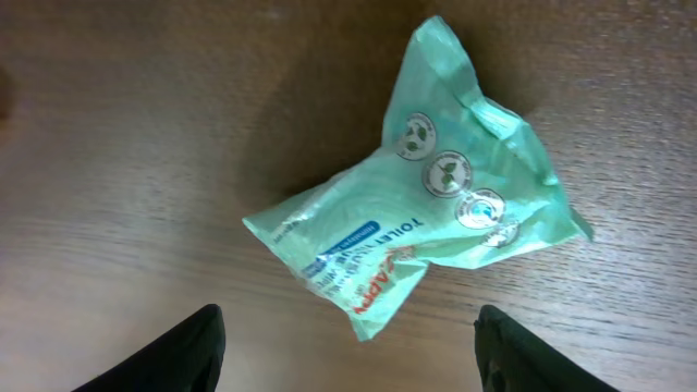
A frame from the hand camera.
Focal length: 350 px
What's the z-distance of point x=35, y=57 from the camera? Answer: roughly 16.5 cm
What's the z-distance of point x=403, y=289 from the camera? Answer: roughly 13.6 cm
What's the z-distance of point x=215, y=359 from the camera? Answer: roughly 9.0 cm
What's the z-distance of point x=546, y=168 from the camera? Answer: roughly 10.7 cm
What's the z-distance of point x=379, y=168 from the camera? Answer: roughly 11.4 cm
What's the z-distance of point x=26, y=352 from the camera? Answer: roughly 35.0 cm
